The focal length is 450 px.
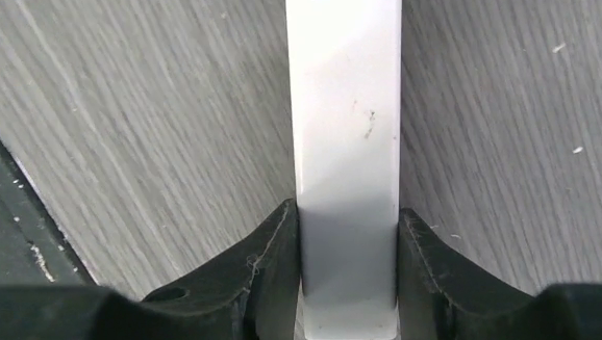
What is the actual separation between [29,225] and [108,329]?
146mm

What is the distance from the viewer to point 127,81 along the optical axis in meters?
0.147

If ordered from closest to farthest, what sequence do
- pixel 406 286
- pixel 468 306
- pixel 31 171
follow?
pixel 468 306, pixel 406 286, pixel 31 171

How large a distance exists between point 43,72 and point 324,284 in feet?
0.355

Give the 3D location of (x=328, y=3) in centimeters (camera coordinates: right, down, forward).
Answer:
(0.7, -4.0, 10.9)

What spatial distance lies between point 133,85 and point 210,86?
0.079 ft

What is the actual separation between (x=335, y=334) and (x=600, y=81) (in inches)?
4.55

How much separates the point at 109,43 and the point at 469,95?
0.112 m

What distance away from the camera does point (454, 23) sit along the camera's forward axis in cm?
13.1

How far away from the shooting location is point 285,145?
0.148 m

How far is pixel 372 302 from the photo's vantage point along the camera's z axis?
0.135 metres

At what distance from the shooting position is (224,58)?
0.463 ft

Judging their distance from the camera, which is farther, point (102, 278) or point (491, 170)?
point (102, 278)

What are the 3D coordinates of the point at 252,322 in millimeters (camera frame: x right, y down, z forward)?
(-8, 25, 77)

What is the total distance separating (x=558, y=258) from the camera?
0.151 metres

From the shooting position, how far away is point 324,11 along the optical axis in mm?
109

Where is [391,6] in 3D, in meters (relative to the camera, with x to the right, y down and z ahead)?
(0.022, -0.040, 0.107)

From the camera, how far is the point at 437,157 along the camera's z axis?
0.473 feet

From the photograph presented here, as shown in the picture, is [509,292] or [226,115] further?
[226,115]

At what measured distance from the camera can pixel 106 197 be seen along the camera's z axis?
16.0 cm

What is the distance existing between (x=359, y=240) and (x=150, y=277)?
82 mm

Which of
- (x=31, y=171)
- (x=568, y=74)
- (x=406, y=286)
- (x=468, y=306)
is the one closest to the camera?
(x=468, y=306)

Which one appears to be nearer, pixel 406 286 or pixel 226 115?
pixel 406 286
